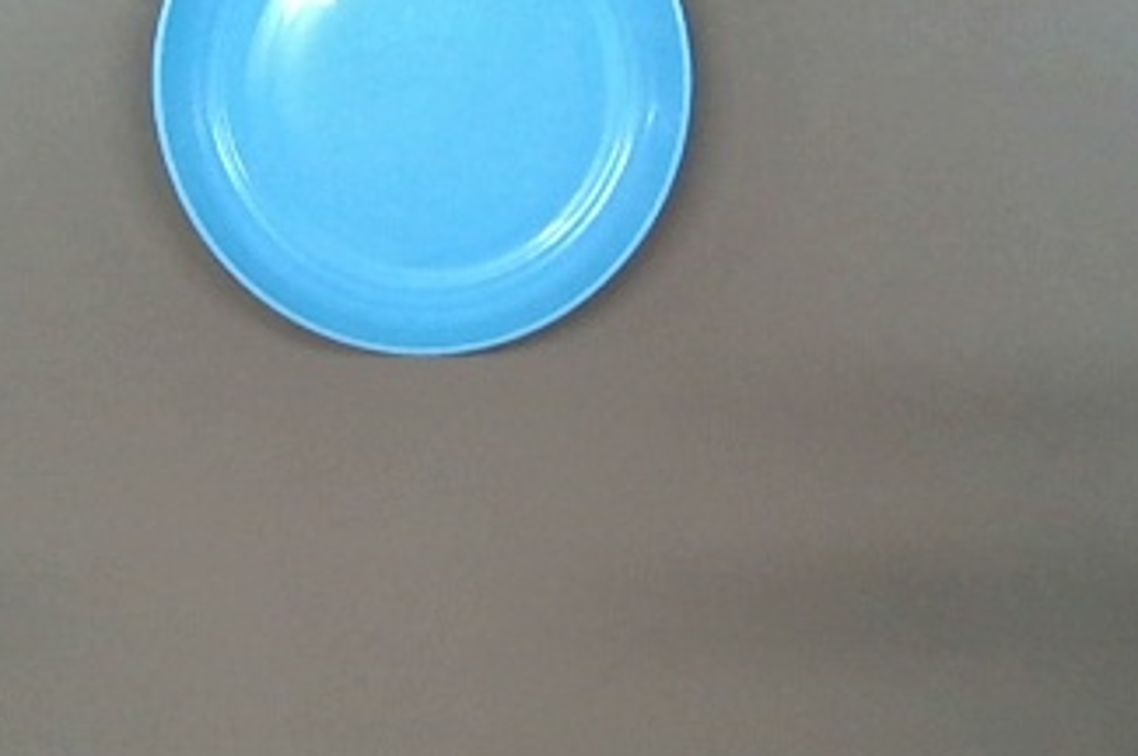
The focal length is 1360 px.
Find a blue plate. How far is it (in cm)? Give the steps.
Location: (425, 61)
Edge pixels: (155, 80), (688, 80)
Size in pixels = 688 - 155 = 533 px
Physical size ≈ 19.8 cm
Depth = focal length × physical size / size in pixels = 1360 × 19.8 / 533 = 50.5 cm
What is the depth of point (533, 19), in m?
0.508
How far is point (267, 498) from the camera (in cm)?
55.7
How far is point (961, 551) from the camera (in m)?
0.557
